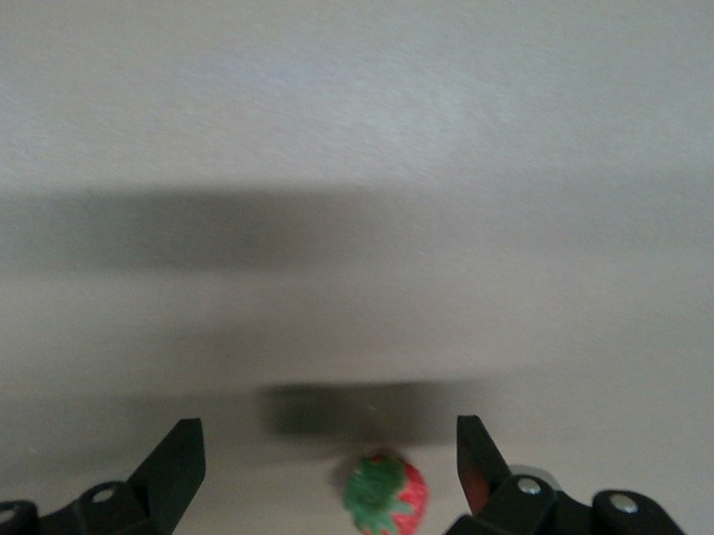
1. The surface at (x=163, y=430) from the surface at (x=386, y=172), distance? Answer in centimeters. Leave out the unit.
13.3
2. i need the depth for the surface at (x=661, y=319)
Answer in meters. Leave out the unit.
0.176
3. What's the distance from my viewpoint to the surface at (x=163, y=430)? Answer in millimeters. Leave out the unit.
170
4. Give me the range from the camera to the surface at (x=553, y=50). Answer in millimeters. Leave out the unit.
149
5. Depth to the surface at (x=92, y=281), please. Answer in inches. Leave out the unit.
6.1
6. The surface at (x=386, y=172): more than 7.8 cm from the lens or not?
yes
